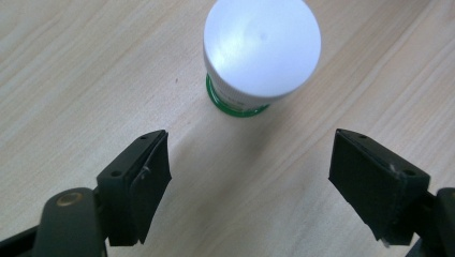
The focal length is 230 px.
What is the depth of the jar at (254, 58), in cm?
7.7
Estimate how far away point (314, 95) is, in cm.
13.4
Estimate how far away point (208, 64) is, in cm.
7.8
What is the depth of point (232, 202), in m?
0.125
